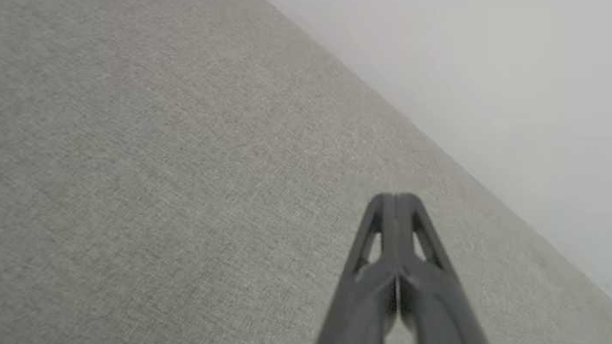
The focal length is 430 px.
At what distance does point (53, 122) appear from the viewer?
8.77 inches

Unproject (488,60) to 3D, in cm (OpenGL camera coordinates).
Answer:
(25.7, 15.8, -56.2)

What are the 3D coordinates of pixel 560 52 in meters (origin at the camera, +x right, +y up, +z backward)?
(0.349, 0.166, -0.524)

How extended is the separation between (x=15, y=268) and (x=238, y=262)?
86mm

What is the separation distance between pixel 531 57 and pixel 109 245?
1.818 feet

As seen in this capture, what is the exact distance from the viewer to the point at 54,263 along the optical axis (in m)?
0.19

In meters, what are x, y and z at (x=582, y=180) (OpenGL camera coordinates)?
(0.443, -0.016, -0.619)

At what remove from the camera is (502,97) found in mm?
584

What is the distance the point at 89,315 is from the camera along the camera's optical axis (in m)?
0.18

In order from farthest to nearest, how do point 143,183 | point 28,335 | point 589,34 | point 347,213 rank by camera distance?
point 589,34
point 347,213
point 143,183
point 28,335

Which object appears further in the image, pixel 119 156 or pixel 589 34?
pixel 589 34

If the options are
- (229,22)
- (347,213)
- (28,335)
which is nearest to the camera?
(28,335)

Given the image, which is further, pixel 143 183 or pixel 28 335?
pixel 143 183

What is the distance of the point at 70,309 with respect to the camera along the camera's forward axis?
18.2 cm

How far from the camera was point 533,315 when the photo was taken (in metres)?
0.33

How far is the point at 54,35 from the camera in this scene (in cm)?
25.8

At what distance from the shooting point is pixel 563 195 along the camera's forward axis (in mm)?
644

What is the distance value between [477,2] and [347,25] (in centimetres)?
18.3

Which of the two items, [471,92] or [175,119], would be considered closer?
[175,119]

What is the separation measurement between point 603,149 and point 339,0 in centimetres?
46.1

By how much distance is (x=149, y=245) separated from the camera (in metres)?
0.21

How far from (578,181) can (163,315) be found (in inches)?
25.79

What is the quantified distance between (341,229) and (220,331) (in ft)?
0.33
